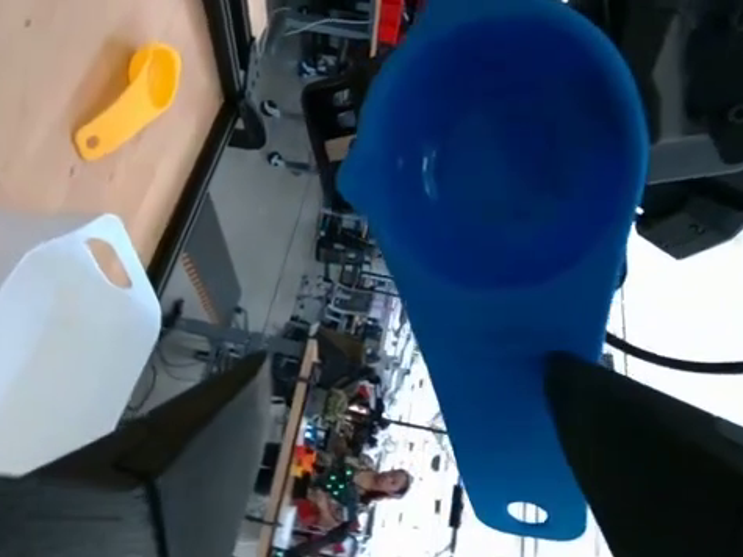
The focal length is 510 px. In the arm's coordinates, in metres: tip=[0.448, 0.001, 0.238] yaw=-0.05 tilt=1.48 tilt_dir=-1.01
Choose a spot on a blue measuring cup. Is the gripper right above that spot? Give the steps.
Blue measuring cup: pixel (490, 177)
Where the gripper would land: (407, 371)
Gap right in the image ≈ 0.044 m
Gap up in the image ≈ 0.009 m
Image right, in the arm's axes = (cos(yaw), sin(yaw)) = (cos(-0.05), sin(-0.05)) = (0.999, -0.050)
Image up, in the arm's axes = (-sin(yaw), cos(yaw)) = (0.050, 0.999)
Move = gap right × image right + gap up × image up = 0.044 × (0.999, -0.050) + 0.009 × (0.050, 0.999) = (0.044, 0.007) m
New position = tip + move = (0.448, 0.001) + (0.044, 0.007) = (0.492, 0.008) m
Distance to move = √(0.044² + 0.007²) = 0.045 m
Lined up (within 0.02 m)? 0.045 ≥ 0.02, so no
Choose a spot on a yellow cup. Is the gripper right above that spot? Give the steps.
Yellow cup: pixel (146, 99)
Where the gripper would land: (407, 371)
Gap right in the image ≈ 0.205 m, ignoring height (the point only appears left of the landing spot because of the viewpoint)
Gap up in the image ≈ -0.240 m, ignoring height (the point only appears above the landing spot because of the viewpoint)
Image right, in the arm's axes = (cos(yaw), sin(yaw)) = (cos(-0.05), sin(-0.05)) = (0.999, -0.050)
Image up, in the arm's axes = (-sin(yaw), cos(yaw)) = (0.050, 0.999)
Move = gap right × image right + gap up × image up = 0.205 × (0.999, -0.050) + (-0.240) × (0.050, 0.999) = (0.193, -0.250) m
New position = tip + move = (0.448, 0.001) + (0.193, -0.250) = (0.641, -0.249) m
Distance to move = √(0.193² + (-0.250)²) = 0.316 m
Lined up (within 0.02 m)? 0.316 ≥ 0.02, so no
